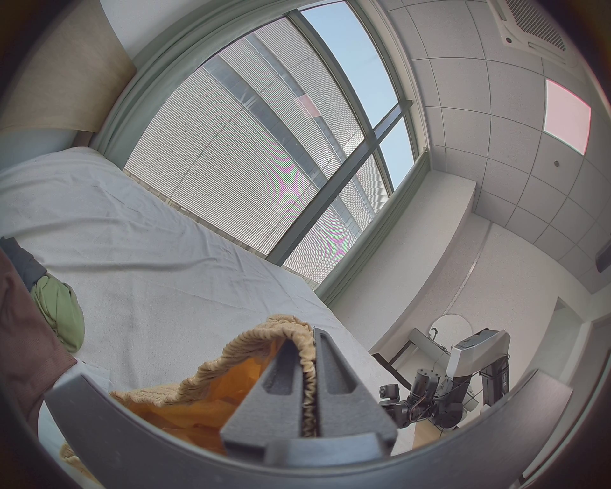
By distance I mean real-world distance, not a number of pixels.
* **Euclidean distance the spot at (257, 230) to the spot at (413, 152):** 2.60 meters
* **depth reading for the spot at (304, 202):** 1.51 meters
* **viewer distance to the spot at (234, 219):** 1.20 meters
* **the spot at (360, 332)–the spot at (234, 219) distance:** 1.84 meters
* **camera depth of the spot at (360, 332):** 1.79 meters
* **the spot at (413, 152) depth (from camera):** 2.10 meters
